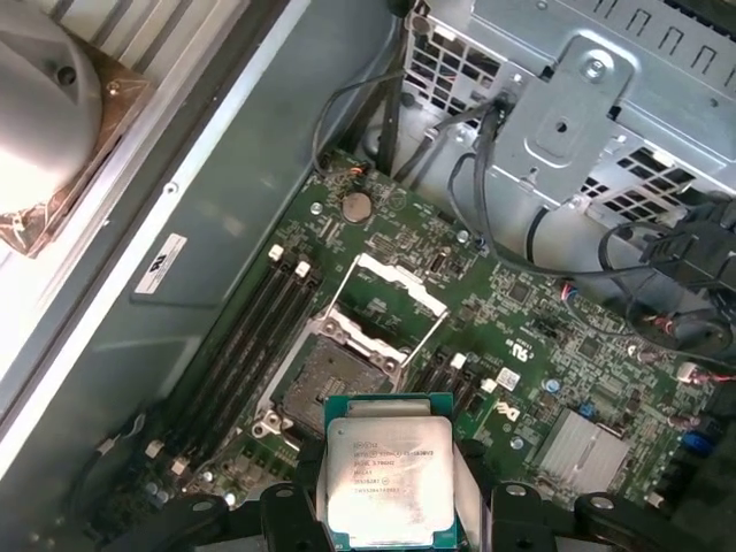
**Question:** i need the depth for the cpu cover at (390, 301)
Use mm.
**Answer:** 306 mm

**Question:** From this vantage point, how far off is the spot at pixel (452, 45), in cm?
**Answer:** 24.9 cm

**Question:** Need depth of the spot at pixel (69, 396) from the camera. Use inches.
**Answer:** 7.8 in

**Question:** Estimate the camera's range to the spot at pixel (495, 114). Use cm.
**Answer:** 25.0 cm

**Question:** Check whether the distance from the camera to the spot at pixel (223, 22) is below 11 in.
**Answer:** no

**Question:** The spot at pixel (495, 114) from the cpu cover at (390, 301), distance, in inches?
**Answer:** 5.2 in

